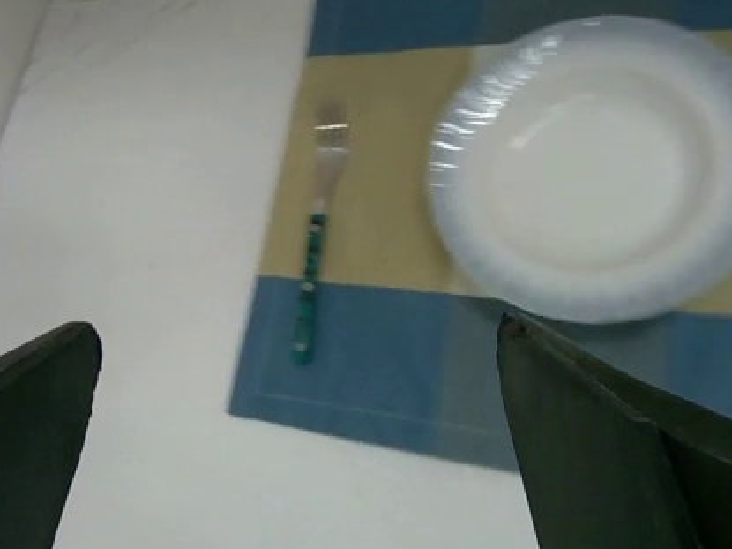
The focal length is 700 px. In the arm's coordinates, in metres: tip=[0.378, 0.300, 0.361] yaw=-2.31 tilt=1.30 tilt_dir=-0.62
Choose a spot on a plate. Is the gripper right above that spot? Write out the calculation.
Plate: at (605, 168)
Going straight down, the gripper lands at: (536, 462)
Gap right in the image ≈ 0.070 m
Gap up in the image ≈ 0.180 m
Image right, in the arm's axes = (cos(yaw), sin(yaw)) = (cos(-2.31), sin(-2.31)) = (-0.674, -0.739)
Image up, in the arm's axes = (-sin(yaw), cos(yaw)) = (0.739, -0.674)
Move = gap right × image right + gap up × image up = 0.070 × (-0.674, -0.739) + 0.180 × (0.739, -0.674) = (0.086, -0.173) m
Target = tip + move = (0.378, 0.300) + (0.086, -0.173) = (0.464, 0.127) m
Length of the move = √(0.086² + (-0.173)²) = 0.193 m
Lined up (within 0.02 m)? 0.193 ≥ 0.02, so no
